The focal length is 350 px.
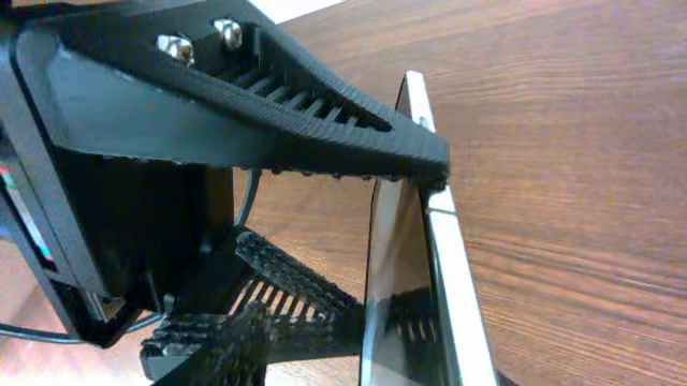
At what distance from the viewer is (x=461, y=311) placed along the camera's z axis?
58 mm

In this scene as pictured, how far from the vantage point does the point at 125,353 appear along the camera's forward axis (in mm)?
420

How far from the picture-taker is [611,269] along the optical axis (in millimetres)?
208

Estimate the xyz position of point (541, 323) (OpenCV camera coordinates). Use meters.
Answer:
(0.124, 0.081, 0.213)

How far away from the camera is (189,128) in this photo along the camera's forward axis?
0.065 meters

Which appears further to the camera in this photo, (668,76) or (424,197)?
(668,76)

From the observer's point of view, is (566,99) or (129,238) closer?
(129,238)

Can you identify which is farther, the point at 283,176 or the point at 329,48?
the point at 329,48

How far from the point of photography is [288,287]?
0.139m

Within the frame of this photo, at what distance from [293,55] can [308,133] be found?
0.033 metres

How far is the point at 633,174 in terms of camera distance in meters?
0.228

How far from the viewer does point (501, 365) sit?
213mm

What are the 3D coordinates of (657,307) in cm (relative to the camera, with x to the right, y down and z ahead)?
(17.3, 6.3, 18.9)

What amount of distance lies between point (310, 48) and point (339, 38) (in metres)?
0.060

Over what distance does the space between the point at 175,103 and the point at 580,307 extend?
0.241m

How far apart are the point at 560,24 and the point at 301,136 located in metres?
0.367

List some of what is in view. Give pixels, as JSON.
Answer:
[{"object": "phone", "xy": [418, 280]}]

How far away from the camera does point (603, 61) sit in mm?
282
